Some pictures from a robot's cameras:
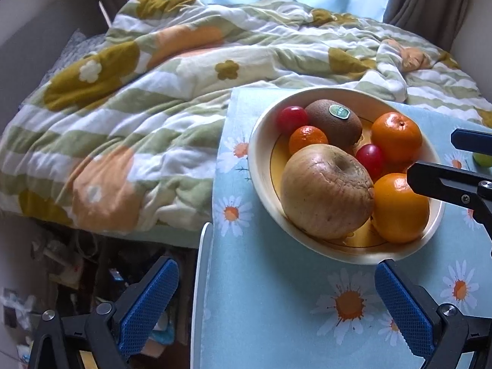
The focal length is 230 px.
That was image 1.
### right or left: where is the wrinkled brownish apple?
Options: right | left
right

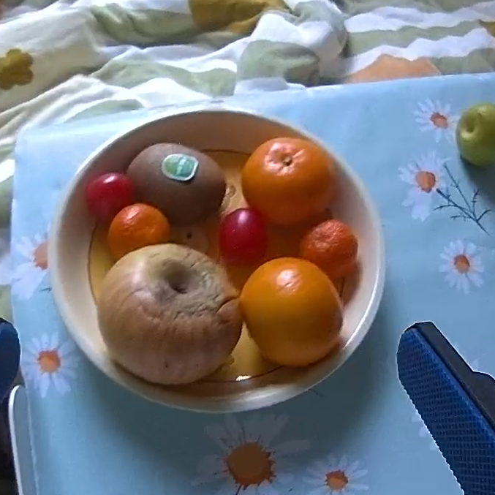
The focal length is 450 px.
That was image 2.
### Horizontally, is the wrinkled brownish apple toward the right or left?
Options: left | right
left

